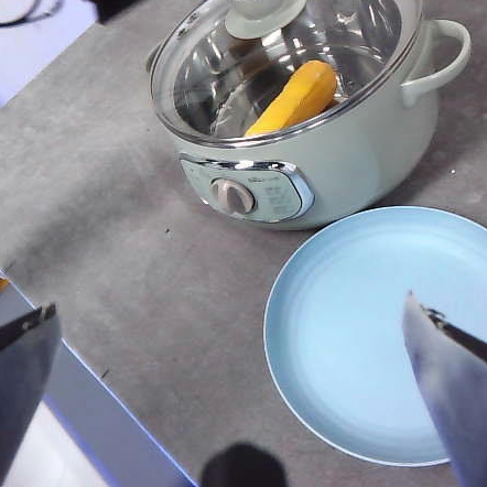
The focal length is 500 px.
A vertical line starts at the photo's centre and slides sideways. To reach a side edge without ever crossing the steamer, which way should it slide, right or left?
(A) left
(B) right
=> A
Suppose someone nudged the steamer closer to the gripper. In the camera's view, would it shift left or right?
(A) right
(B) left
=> B
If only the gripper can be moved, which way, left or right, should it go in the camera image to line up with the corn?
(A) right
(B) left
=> A
